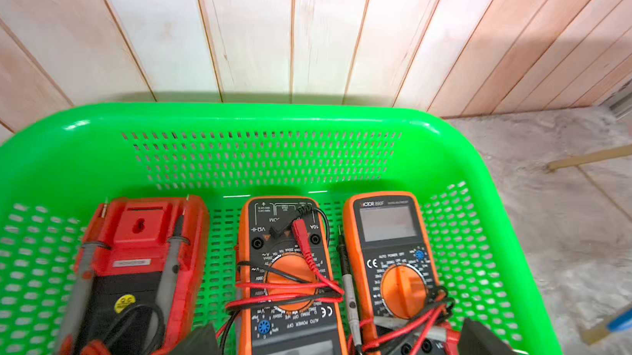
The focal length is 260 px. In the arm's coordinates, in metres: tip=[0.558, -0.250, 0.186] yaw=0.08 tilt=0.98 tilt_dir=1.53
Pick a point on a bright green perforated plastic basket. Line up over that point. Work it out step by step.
Bright green perforated plastic basket: pixel (227, 153)
Going straight down, the gripper lands at: (310, 335)
Gap right in the picture ≈ -0.083 m
Gap up in the picture ≈ 0.136 m
Picture right, in the arm's axes = (cos(yaw), sin(yaw)) = (cos(0.08), sin(0.08)) = (0.997, 0.080)
Picture up, in the arm's axes = (-sin(yaw), cos(yaw)) = (-0.080, 0.997)
Move = gap right × picture right + gap up × picture up = -0.083 × (0.997, 0.080) + 0.136 × (-0.080, 0.997) = (-0.094, 0.129) m
New position = tip + move = (0.558, -0.250) + (-0.094, 0.129) = (0.464, -0.121) m
Length of the move = √((-0.094)² + 0.129²) = 0.160 m
Lined up to begin with (within 0.02 m)? 0.160 ≥ 0.02, so no
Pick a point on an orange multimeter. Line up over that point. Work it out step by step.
Orange multimeter: pixel (389, 251)
Going straight down, the gripper lands at: (310, 335)
Gap right in the picture ≈ 0.071 m
Gap up in the picture ≈ 0.065 m
Picture right, in the arm's axes = (cos(yaw), sin(yaw)) = (cos(0.08), sin(0.08)) = (0.997, 0.080)
Picture up, in the arm's axes = (-sin(yaw), cos(yaw)) = (-0.080, 0.997)
Move = gap right × picture right + gap up × picture up = 0.071 × (0.997, 0.080) + 0.065 × (-0.080, 0.997) = (0.066, 0.070) m
New position = tip + move = (0.558, -0.250) + (0.066, 0.070) = (0.624, -0.180) m
Length of the move = √(0.066² + 0.070²) = 0.096 m
Lined up to begin with (within 0.02 m)? 0.096 ≥ 0.02, so no
